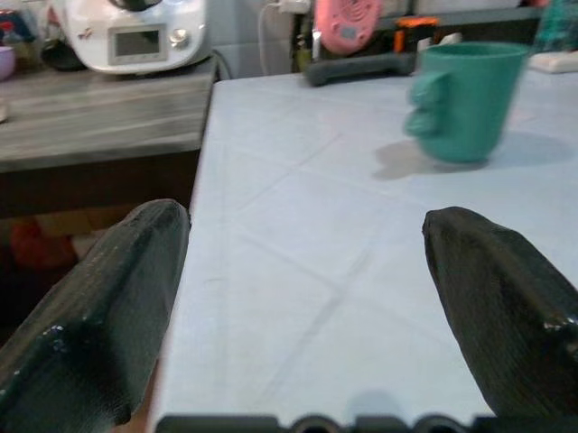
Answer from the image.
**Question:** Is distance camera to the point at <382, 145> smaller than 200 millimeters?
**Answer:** no

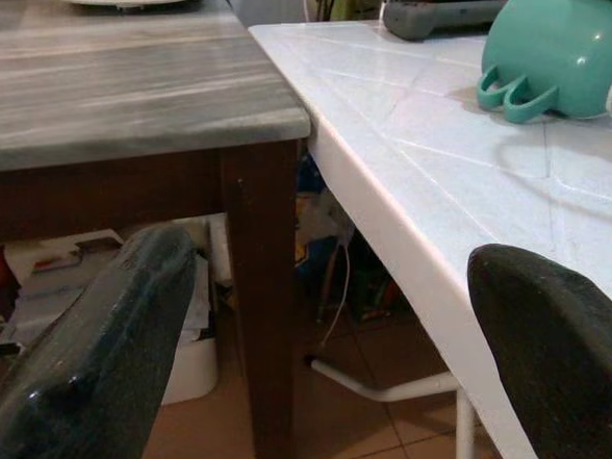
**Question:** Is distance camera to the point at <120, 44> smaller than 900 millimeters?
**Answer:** yes

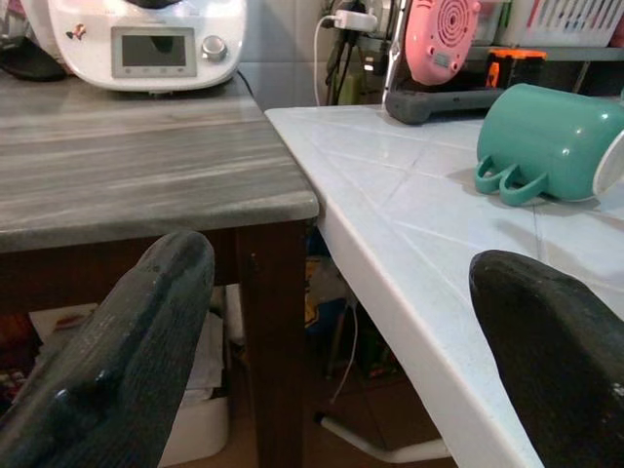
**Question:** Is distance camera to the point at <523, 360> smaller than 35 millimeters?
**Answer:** no

